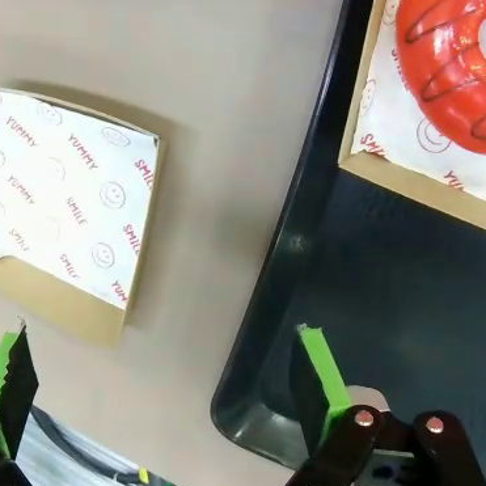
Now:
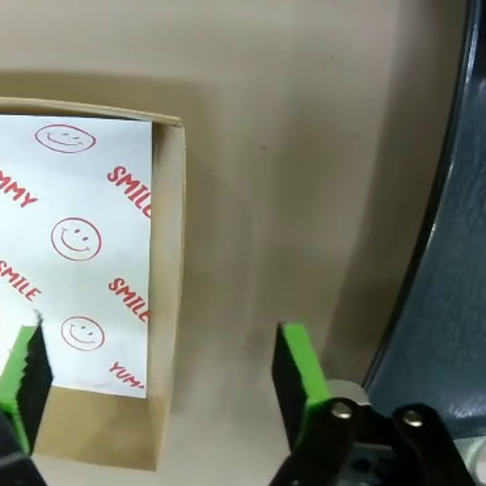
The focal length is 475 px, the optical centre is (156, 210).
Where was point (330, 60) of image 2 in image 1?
[260, 128]
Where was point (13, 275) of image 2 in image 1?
[75, 208]
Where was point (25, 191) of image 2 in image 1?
[93, 161]
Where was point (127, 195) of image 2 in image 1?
[143, 177]
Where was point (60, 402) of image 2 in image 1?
[77, 299]
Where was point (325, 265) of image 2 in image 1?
[245, 251]
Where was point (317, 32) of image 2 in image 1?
[255, 110]
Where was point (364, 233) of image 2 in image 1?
[270, 237]
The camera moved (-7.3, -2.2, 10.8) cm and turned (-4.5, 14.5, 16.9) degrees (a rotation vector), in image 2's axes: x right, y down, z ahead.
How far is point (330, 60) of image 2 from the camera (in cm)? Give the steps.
Same point in image 1: (260, 128)
Lens distortion: too large to triangulate
Depth ≈ 12.5 cm
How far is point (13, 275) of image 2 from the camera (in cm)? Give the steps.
Same point in image 1: (75, 208)
Lens distortion: too large to triangulate
Depth ≈ 16.8 cm
